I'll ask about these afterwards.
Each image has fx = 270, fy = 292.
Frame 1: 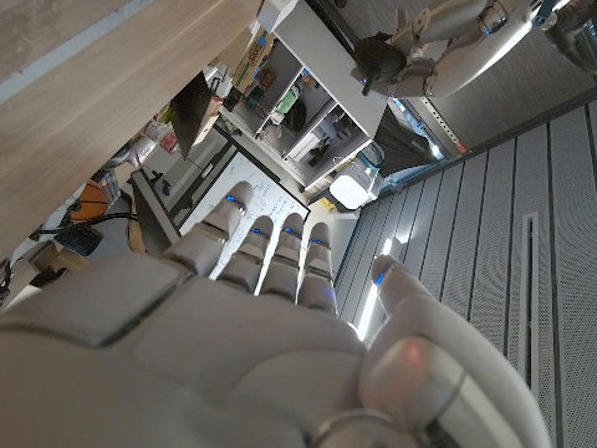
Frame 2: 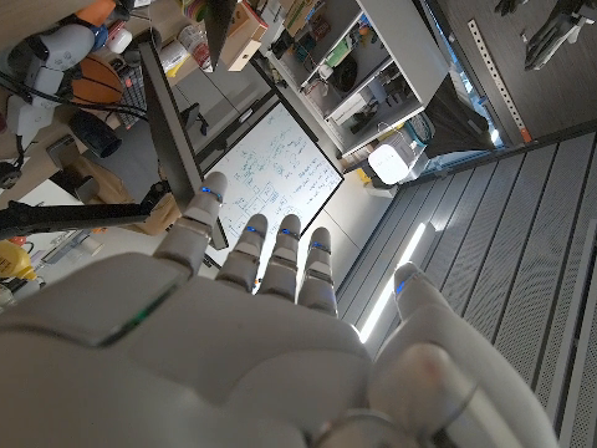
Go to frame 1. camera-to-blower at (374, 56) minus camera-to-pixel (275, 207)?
About -6.9 feet.

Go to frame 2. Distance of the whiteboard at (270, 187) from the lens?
About 7.0 feet.

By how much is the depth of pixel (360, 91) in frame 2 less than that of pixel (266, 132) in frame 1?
1.4 feet.

